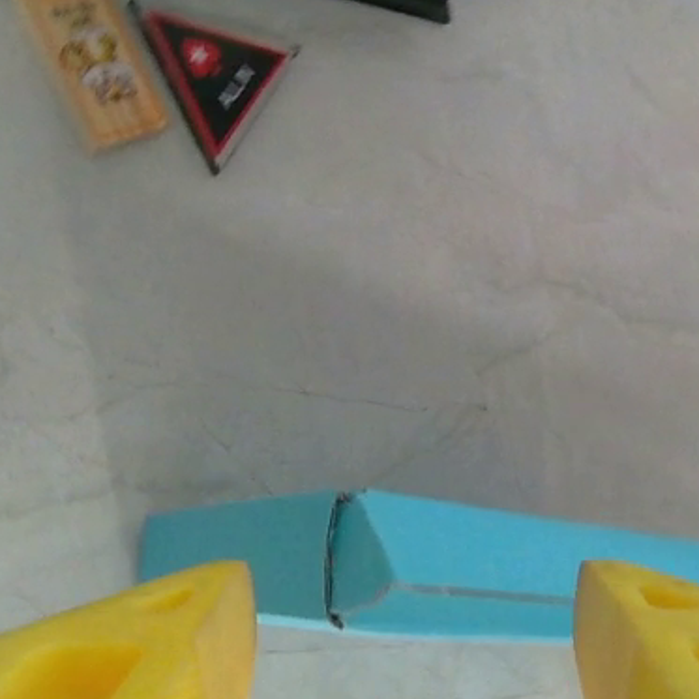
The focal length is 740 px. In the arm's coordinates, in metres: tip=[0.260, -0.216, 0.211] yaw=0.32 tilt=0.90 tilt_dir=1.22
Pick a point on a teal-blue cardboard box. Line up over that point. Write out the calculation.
Teal-blue cardboard box: pixel (358, 563)
Where the gripper would land: (51, 528)
Gap right in the image ≈ 0.028 m
Gap up in the image ≈ -0.002 m
Image right, in the arm's axes = (cos(yaw), sin(yaw)) = (cos(0.32), sin(0.32)) = (0.949, 0.315)
Image up, in the arm's axes = (-sin(yaw), cos(yaw)) = (-0.315, 0.949)
Move = gap right × image right + gap up × image up = 0.028 × (0.949, 0.315) + (-0.002) × (-0.315, 0.949) = (0.027, 0.007) m
New position = tip + move = (0.260, -0.216) + (0.027, 0.007) = (0.287, -0.209) m
Length of the move = √(0.027² + 0.007²) = 0.028 m
Lined up already (within 0.02 m)? 0.028 ≥ 0.02, so no
